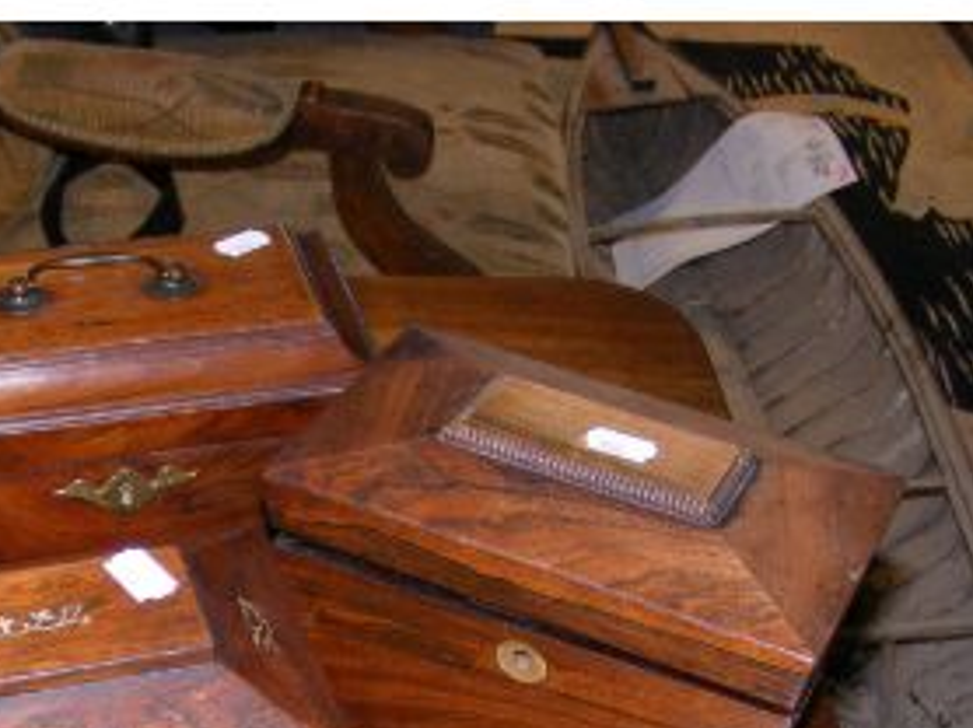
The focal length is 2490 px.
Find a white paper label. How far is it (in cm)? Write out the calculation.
Position in the image: (736, 187)
Endpoints: (614, 264), (831, 131)
Span in the image = √((831 − 614)² + (264 − 131)²) = 255 px
Actual span ≈ 16.2 cm
Distance from the camera = focal length × actual span / span in the image = 2490 × 16.2 / 255 = 158.2 cm
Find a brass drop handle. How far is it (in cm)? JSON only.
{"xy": [82, 260], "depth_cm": 112.6}
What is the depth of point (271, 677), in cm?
91.7
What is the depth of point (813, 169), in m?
1.541
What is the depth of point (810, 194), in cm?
153.0
